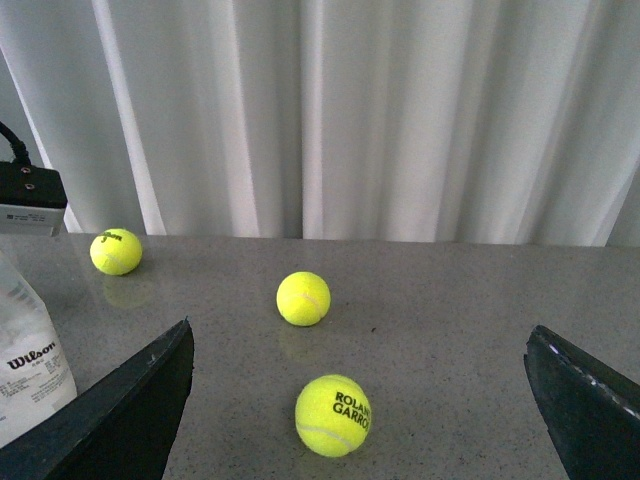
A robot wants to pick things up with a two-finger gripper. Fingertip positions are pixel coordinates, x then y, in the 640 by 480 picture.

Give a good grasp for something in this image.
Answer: [[270, 300], [334, 293]]

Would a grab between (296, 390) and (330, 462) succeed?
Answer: Yes

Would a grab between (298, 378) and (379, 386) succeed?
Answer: No

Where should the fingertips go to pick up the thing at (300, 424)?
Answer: [[283, 413], [382, 421]]

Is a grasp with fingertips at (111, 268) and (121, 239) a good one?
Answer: Yes

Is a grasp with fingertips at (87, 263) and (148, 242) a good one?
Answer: Yes

